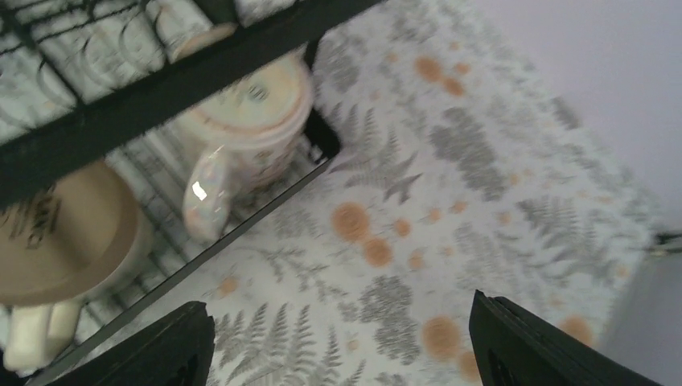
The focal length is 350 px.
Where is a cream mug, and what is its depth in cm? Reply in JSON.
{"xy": [240, 129], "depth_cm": 19.7}
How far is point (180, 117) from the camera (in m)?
0.191
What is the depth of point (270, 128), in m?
0.203
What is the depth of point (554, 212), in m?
0.436
